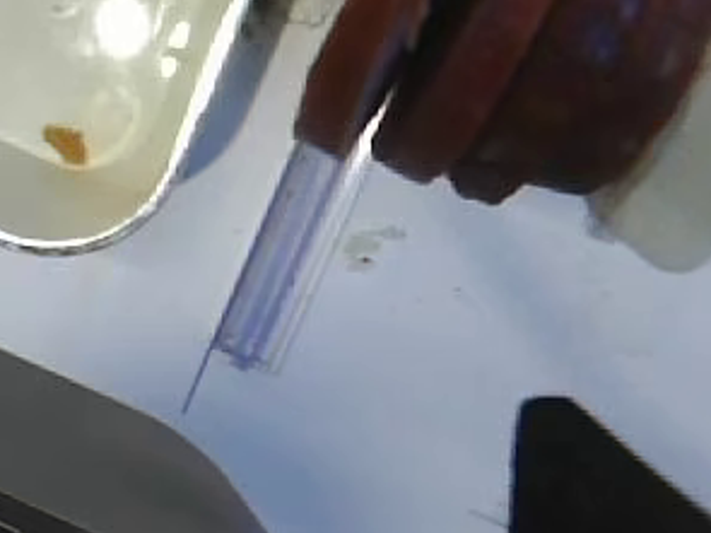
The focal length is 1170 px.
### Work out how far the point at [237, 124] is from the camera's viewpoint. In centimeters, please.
24.2 centimeters

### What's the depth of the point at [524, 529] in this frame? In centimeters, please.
11.8 centimeters

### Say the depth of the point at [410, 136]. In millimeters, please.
183 millimeters

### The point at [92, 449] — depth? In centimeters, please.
60.1 centimeters

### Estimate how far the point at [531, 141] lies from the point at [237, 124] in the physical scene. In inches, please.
3.1 inches

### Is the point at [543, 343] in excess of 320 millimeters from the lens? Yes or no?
no

